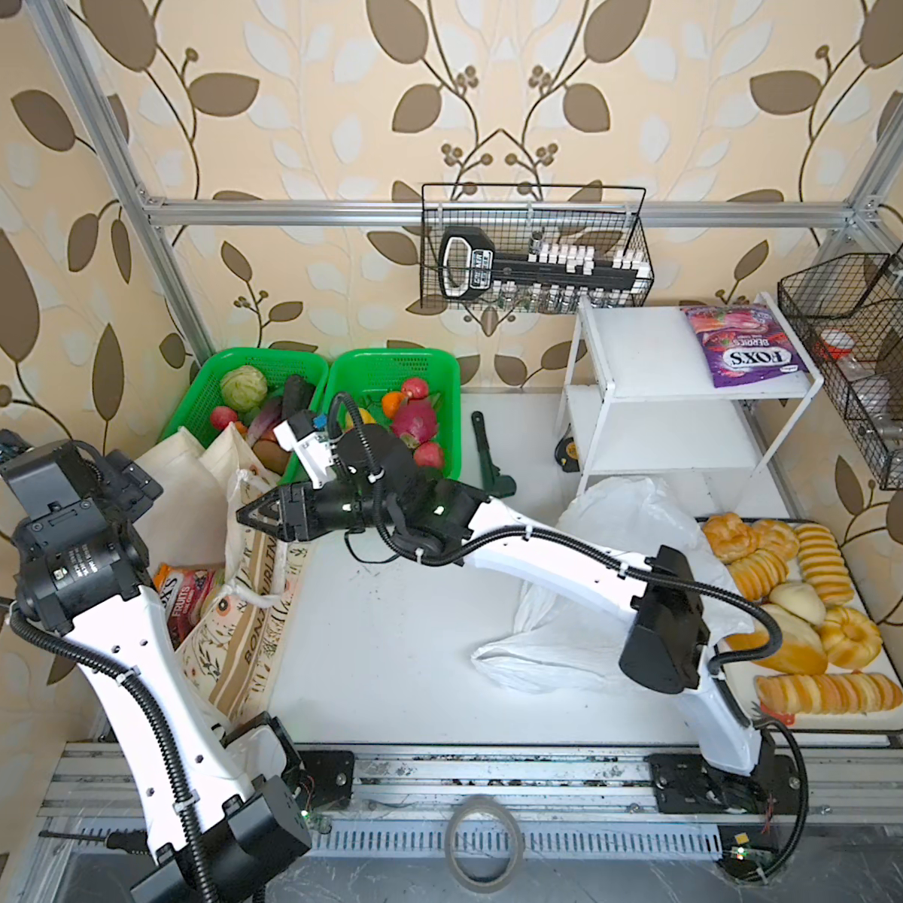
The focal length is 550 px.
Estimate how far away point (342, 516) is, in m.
0.62
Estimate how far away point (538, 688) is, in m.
0.80
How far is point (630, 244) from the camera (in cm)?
95.8
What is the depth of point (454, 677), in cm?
85.7
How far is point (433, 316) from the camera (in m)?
1.12
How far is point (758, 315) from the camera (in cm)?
82.9
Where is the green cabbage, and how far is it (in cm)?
(244, 387), 111.9 cm
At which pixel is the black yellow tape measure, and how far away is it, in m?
(564, 458), 1.073 m
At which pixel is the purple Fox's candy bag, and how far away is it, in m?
(743, 344), 0.788 m
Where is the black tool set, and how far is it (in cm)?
(469, 264), 84.9 cm
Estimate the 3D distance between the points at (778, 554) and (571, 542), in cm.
58.4
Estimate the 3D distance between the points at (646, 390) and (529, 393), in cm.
49.3
